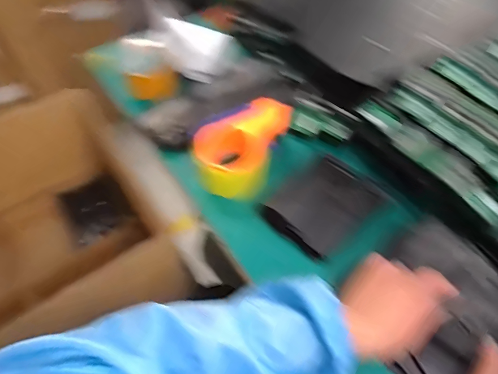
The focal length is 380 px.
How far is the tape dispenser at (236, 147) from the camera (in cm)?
59.0
